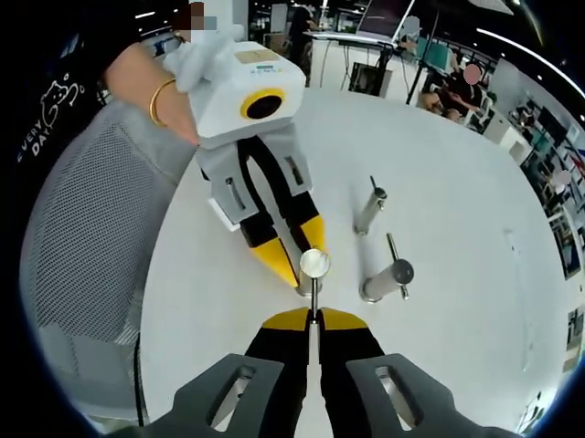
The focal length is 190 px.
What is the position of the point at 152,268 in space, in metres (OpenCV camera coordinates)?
(-0.175, 0.052, 0.168)

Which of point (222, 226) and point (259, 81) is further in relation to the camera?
point (222, 226)

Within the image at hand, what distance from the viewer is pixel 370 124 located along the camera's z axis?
341 millimetres

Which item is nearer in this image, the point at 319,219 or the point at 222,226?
the point at 319,219

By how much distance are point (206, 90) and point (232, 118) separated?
25 millimetres

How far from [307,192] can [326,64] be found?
79.12 inches

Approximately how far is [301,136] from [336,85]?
6.096 ft

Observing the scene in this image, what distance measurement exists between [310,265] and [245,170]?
0.292 feet

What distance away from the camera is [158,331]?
0.133 metres

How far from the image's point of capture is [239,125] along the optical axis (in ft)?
0.355

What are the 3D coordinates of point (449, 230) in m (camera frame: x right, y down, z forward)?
(0.204, 0.010, 0.219)

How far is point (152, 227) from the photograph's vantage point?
238 mm

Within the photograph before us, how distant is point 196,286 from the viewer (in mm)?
166

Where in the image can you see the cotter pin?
(313,294)

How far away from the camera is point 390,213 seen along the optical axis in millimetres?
227

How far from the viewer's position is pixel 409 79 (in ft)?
4.341

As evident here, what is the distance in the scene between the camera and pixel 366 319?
16.0 cm

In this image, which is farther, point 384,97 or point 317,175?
point 384,97
